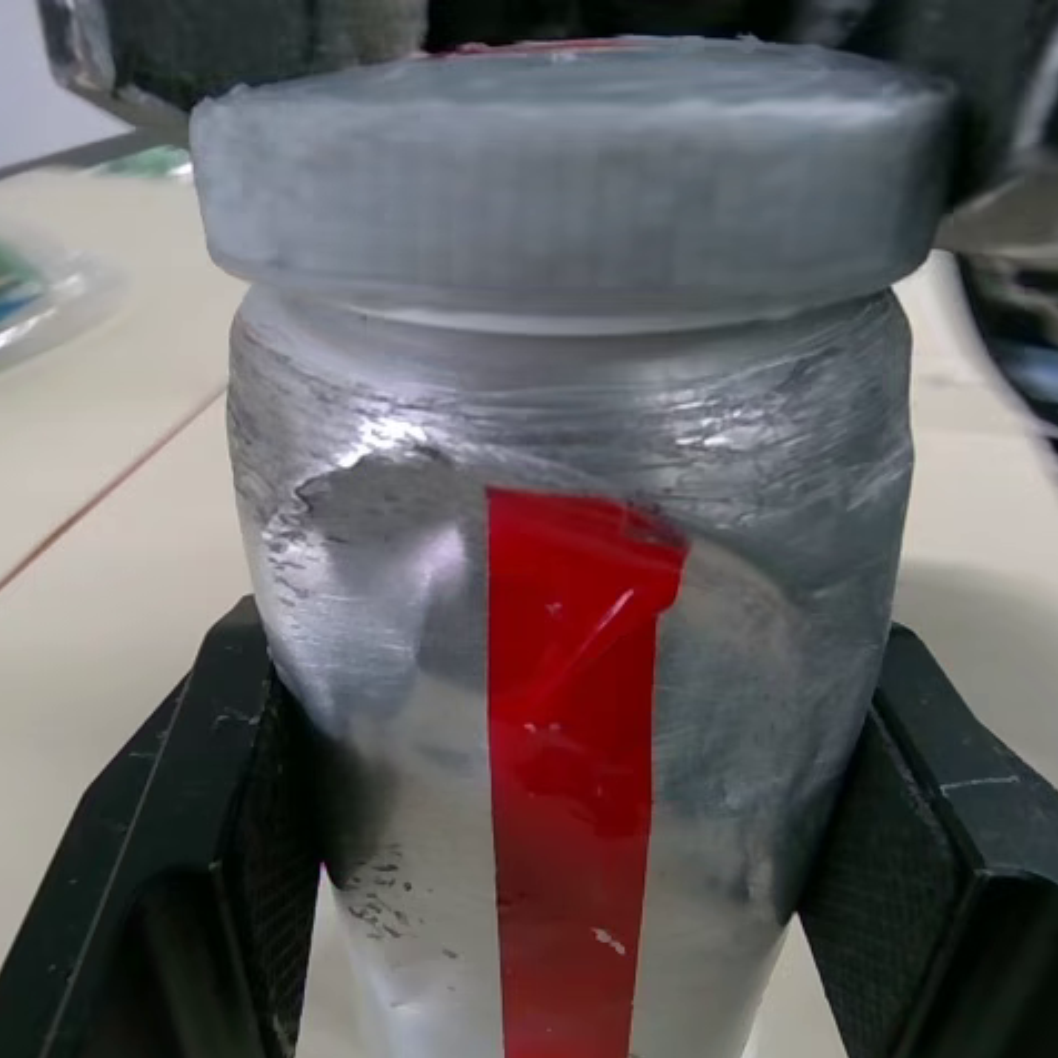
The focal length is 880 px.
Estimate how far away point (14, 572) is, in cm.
28.6
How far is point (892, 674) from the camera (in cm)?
7.0
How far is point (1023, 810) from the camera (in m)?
0.059
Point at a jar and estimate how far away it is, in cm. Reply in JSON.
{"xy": [567, 647], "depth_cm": 5.6}
